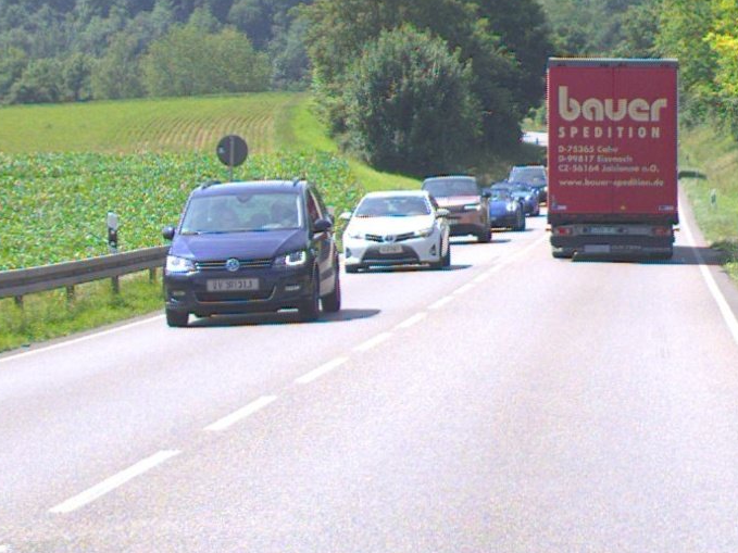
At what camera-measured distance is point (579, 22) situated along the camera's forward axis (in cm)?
7158

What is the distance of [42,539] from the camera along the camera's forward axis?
16.2 metres

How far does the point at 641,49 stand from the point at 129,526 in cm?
5544

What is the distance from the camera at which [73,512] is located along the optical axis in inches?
684

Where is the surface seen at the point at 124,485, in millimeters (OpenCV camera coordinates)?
(-1227, 1045, 18856)

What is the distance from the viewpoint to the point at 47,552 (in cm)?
1548

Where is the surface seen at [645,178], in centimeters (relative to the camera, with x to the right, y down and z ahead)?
(532, -188, 7170)

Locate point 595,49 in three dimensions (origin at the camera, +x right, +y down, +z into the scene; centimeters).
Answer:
(436, -435, 7169)

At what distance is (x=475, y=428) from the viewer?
23659 millimetres

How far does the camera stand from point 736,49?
7118cm

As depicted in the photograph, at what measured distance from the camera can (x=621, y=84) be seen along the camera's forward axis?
71639 mm

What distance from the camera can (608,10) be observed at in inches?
2818

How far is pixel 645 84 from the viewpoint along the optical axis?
71635 millimetres
